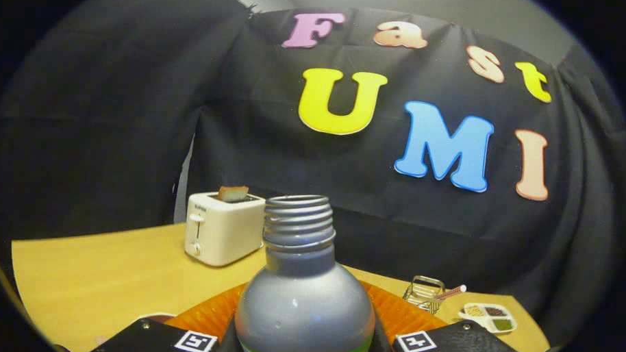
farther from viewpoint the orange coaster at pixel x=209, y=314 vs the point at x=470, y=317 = the point at x=470, y=317
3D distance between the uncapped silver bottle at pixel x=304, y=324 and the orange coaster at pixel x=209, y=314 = 5.3 cm
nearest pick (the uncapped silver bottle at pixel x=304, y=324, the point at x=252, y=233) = the uncapped silver bottle at pixel x=304, y=324
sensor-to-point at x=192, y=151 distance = 103.0 cm
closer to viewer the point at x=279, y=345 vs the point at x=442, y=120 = the point at x=279, y=345
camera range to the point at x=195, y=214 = 46.4 cm
